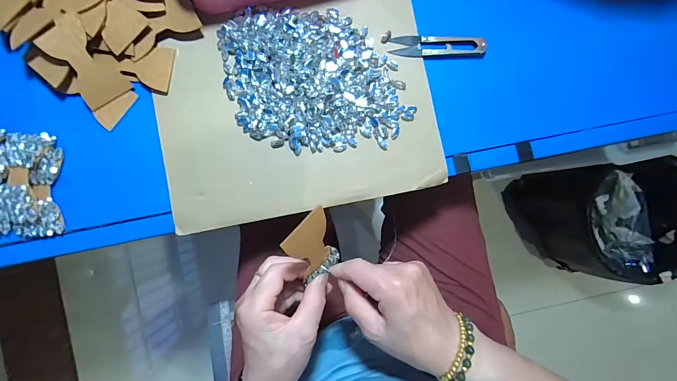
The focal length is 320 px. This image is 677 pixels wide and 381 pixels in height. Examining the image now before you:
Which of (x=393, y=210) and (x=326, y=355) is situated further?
(x=393, y=210)

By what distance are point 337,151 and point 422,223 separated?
16.4 cm

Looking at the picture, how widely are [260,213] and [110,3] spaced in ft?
0.82

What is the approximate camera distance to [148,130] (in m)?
0.34

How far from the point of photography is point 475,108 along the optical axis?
1.495 ft

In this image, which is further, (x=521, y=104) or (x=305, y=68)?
(x=521, y=104)

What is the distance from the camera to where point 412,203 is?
43.1 cm

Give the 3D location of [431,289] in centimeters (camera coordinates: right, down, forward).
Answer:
(7.5, 8.0, 25.7)

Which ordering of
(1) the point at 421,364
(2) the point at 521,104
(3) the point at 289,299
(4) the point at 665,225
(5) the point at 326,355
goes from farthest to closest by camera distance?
(4) the point at 665,225 > (2) the point at 521,104 > (5) the point at 326,355 > (3) the point at 289,299 > (1) the point at 421,364

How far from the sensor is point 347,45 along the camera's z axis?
33.5 cm

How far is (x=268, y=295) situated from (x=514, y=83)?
410 mm

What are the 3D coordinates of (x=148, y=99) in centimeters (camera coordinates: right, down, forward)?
(-20.1, -9.6, 33.6)

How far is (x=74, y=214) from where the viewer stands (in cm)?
33.8

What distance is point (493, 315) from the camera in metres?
0.41

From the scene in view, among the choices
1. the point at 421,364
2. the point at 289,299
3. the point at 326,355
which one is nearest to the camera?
the point at 421,364

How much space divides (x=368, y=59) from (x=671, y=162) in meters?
0.81

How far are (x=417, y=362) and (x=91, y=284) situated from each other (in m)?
1.20

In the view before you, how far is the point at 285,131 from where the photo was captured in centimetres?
33.1

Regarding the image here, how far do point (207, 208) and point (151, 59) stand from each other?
6.59 inches

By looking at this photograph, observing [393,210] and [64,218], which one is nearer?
[64,218]

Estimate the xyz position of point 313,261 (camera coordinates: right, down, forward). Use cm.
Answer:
(-2.2, 6.3, 28.2)

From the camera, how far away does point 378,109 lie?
0.33 meters

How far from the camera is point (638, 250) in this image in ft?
2.34
